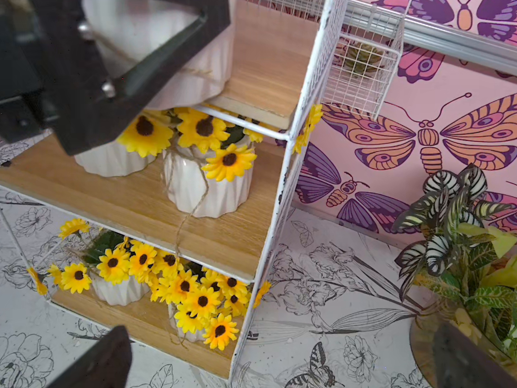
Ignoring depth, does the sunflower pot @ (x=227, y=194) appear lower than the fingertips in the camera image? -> No.
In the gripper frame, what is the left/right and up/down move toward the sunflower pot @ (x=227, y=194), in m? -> 0.056 m to the left; 0.070 m down.
